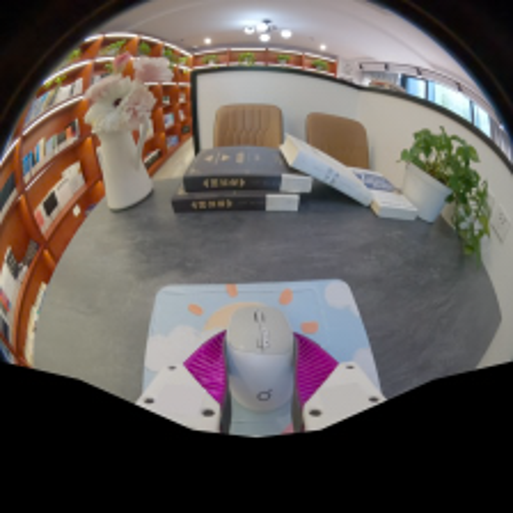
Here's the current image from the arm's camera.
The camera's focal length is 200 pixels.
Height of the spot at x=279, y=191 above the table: 33 mm
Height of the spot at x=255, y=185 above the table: 44 mm
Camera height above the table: 207 mm
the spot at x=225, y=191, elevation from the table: 34 mm
